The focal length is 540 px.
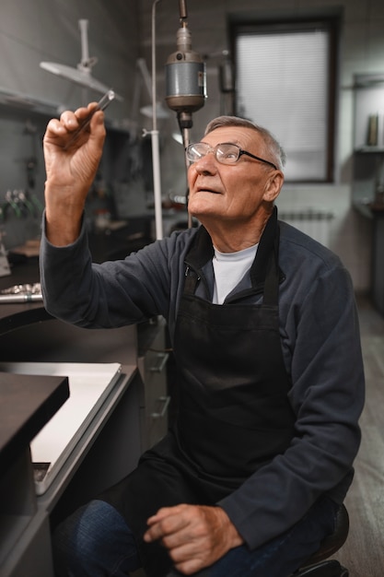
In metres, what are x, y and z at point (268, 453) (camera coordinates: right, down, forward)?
(0.17, 0.36, 1.17)

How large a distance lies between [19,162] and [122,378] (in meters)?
1.72

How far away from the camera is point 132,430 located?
5.54ft

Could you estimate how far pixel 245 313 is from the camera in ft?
3.79

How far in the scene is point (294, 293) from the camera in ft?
3.70

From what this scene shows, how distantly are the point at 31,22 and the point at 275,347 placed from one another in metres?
2.62

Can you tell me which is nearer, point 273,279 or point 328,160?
point 273,279

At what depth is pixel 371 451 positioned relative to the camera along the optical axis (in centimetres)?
242

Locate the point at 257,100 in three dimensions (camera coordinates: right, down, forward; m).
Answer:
(0.65, -1.87, 5.34)

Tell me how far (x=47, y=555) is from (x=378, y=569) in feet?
4.11

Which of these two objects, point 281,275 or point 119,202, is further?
point 119,202

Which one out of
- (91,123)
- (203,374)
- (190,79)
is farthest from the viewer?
(190,79)

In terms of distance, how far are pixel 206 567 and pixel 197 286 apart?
597 millimetres

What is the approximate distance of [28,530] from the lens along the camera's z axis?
33.5 inches

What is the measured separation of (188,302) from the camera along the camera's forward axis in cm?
126

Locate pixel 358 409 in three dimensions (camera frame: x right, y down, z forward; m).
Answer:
(0.33, 0.24, 1.05)

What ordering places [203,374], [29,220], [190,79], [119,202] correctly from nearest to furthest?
[203,374]
[190,79]
[29,220]
[119,202]

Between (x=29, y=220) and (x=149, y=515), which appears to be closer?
(x=149, y=515)

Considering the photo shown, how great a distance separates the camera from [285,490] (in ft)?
3.27

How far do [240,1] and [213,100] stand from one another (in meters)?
0.93

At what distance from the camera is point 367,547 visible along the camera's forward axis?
5.97 feet

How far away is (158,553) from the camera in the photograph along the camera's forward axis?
1.13 metres

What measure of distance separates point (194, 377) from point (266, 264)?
30 centimetres
